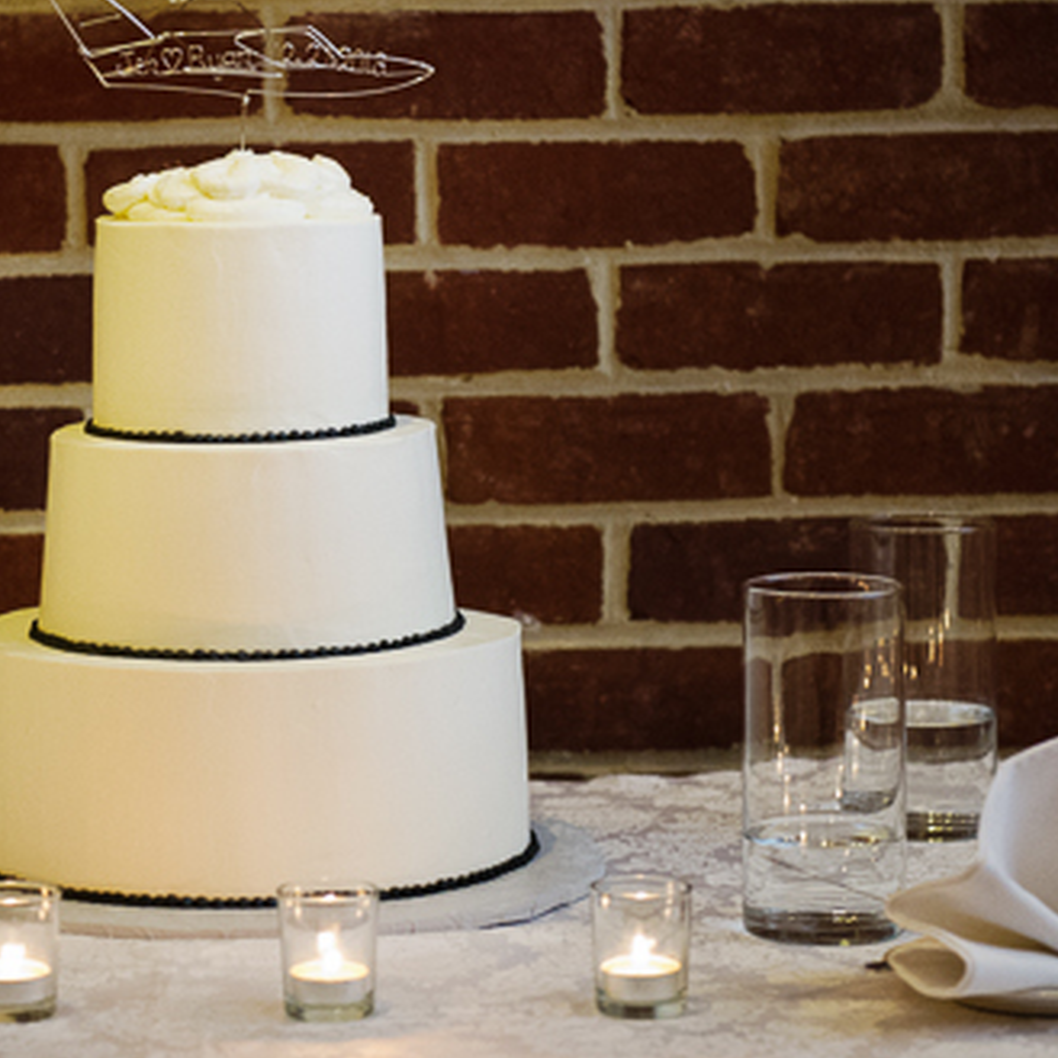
depth from camera for the three-tier wedding cake
About 1.66m from the camera.
Give me the depth of the wire cake topper at pixel x=220, y=53.
2.02m, roughly.
Report the depth value at the spot at pixel x=847, y=937.
The spot at pixel x=847, y=937 sits about 1.58m away.
